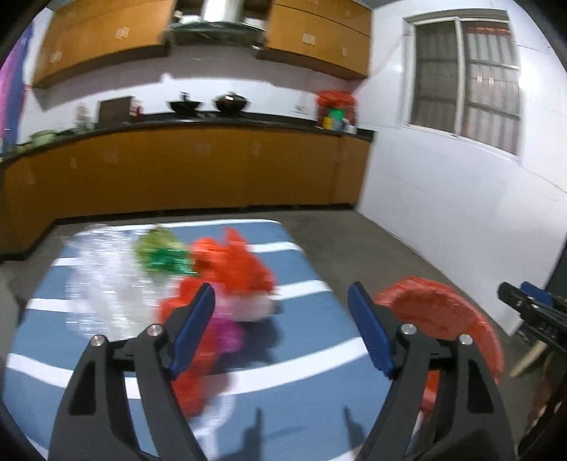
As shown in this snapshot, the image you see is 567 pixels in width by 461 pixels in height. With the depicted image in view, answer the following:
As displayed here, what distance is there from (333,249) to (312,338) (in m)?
1.259

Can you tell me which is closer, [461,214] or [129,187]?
[461,214]

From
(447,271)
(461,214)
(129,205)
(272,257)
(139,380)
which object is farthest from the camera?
(129,205)

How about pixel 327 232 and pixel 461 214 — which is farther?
pixel 327 232

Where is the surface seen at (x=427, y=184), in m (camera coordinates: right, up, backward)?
(1.112, 0.362, -1.379)

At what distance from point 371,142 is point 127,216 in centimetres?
233.5

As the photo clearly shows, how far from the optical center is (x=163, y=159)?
1.381 metres

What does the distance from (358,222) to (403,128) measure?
975mm

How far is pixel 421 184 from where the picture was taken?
1441mm

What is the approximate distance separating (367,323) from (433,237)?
168.7 cm

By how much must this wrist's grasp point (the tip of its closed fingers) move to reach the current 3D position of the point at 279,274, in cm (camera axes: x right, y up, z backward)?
(-0.6, -3.8, -23.9)

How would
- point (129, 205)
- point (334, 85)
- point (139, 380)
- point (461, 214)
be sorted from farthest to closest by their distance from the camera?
point (334, 85)
point (129, 205)
point (461, 214)
point (139, 380)

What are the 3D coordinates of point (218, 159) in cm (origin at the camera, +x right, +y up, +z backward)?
(-48.5, 55.0, -153.8)

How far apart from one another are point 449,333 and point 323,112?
2264 millimetres

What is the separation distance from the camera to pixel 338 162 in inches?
74.32

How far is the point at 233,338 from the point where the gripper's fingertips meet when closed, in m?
0.115

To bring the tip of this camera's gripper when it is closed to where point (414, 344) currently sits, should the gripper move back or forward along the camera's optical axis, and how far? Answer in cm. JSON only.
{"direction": "back", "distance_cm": 7.1}

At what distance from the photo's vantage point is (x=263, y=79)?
180.1cm

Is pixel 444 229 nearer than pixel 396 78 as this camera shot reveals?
Yes

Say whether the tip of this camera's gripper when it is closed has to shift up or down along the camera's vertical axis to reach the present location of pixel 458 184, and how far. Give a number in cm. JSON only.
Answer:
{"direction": "up", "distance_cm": 35.7}

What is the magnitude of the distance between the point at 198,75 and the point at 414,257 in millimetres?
2498

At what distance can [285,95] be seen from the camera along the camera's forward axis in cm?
194.7

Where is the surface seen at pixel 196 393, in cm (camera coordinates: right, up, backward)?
(-8.1, -15.2, -15.1)

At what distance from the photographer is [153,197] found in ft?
4.858

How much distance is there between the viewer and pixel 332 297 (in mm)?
332

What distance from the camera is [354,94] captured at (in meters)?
2.017

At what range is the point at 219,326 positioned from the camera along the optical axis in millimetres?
198
